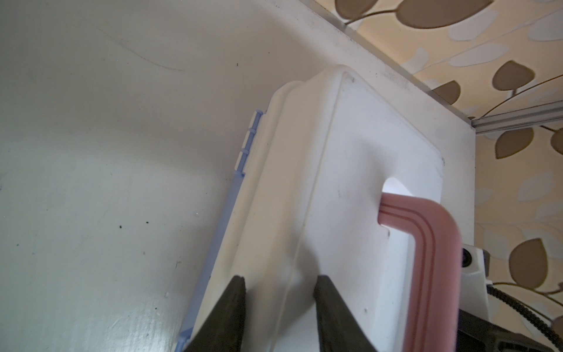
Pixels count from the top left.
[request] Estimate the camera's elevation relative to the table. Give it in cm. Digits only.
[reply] 20.5
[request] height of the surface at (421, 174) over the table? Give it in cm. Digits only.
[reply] 13.3
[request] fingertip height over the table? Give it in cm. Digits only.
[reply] 11.9
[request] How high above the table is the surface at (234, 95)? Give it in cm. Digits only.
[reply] 0.0
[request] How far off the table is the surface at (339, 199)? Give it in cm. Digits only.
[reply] 13.5
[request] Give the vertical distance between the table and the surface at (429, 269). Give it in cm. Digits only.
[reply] 16.0
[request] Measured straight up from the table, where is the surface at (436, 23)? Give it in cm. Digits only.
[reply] 6.5
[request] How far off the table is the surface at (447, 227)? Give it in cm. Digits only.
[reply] 16.5
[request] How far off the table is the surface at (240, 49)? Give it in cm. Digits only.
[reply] 0.0
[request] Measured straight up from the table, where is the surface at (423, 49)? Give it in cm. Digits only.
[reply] 3.1
